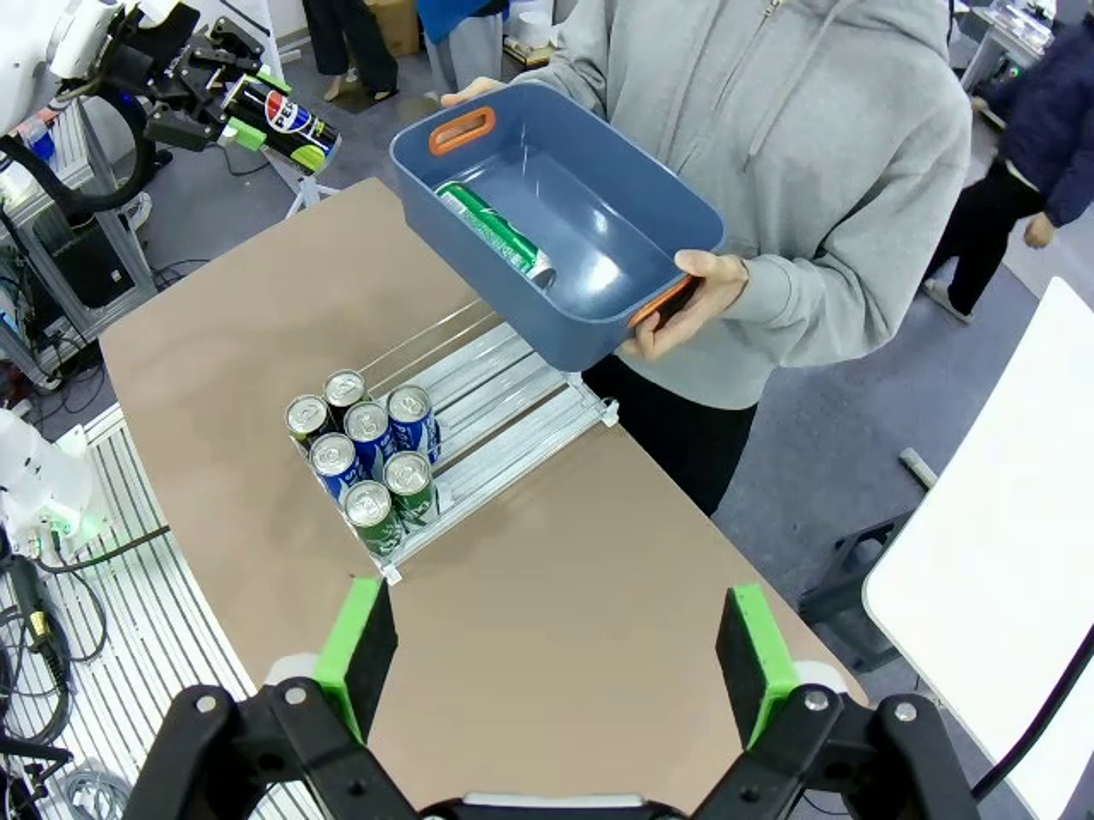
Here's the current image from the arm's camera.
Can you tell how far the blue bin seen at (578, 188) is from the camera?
24.9 in
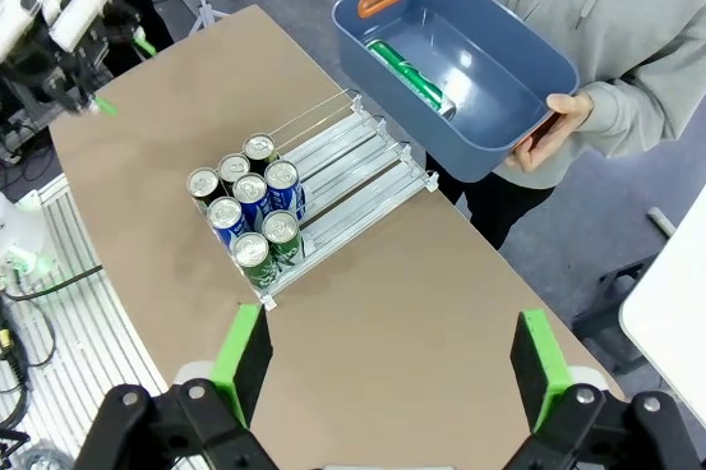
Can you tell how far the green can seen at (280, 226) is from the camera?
25.4 in
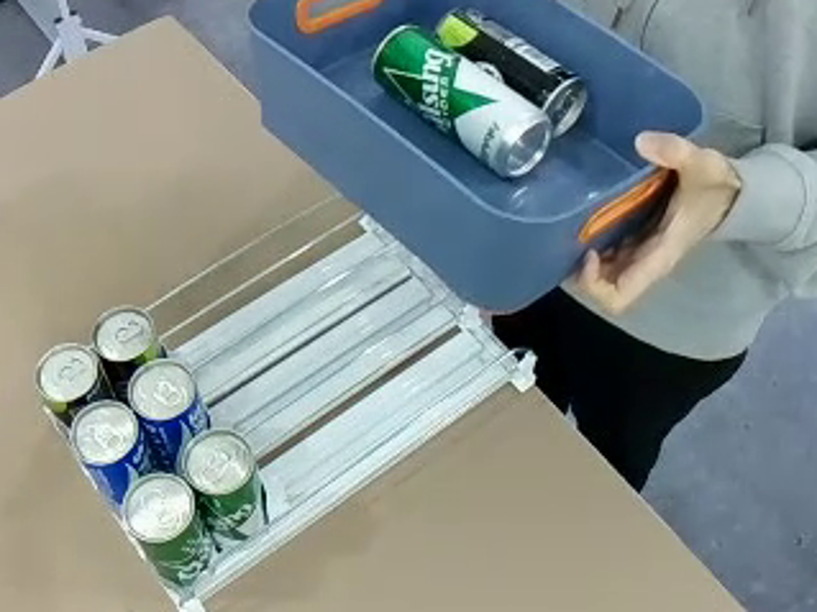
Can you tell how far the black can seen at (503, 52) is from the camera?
24.0 in
